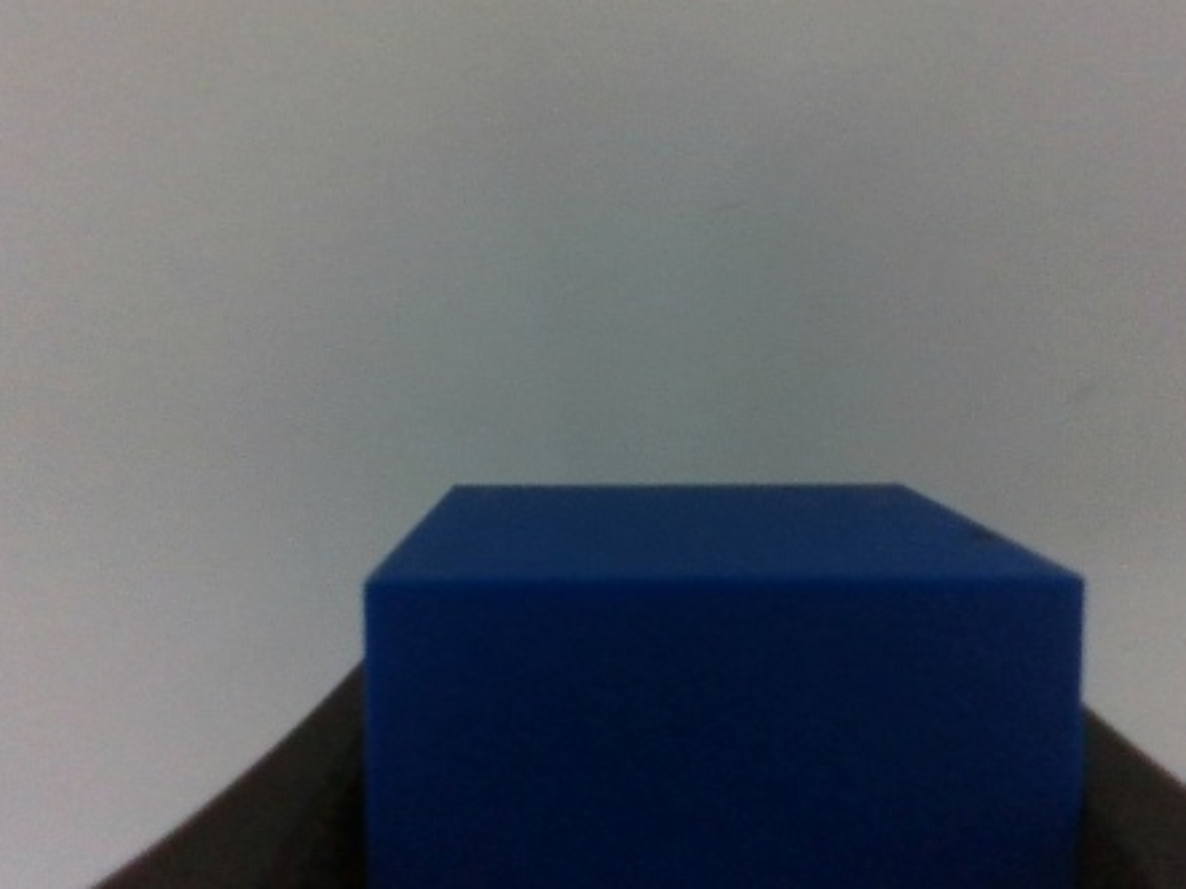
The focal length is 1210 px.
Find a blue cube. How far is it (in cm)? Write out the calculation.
Position in the image: (724, 686)
Edge pixels: (368, 700), (1077, 700)
Apparent size = 1077 − 368 = 709 px
Physical size ≈ 5.4 cm
Depth = focal length × physical size ÷ apparent size = 1210 × 5.4 ÷ 709 = 9.2 cm
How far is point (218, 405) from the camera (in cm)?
17.9
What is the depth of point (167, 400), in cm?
17.8
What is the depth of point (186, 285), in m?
0.177
